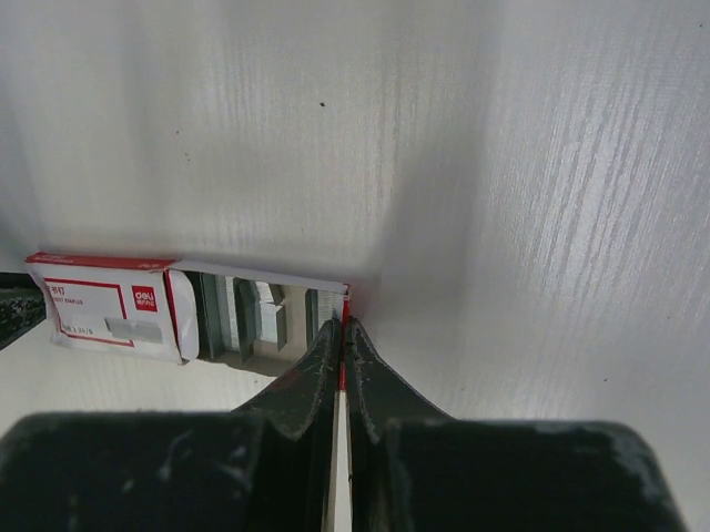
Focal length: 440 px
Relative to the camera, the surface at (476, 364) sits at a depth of 6 inches.
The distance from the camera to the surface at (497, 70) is 4 inches.
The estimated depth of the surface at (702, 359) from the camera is 5 inches.
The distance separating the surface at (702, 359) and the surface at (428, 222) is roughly 3 inches.
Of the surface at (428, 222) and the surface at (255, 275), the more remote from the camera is the surface at (255, 275).
